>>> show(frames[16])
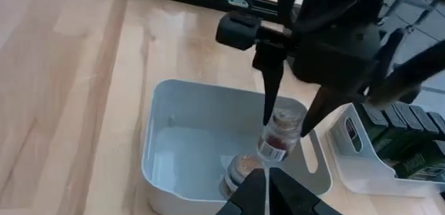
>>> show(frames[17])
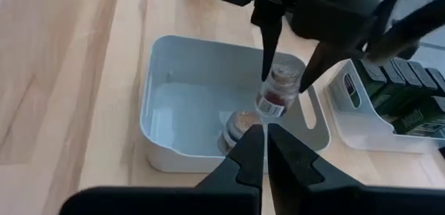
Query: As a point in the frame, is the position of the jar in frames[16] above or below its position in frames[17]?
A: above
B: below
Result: B
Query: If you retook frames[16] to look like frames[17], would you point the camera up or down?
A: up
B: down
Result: B
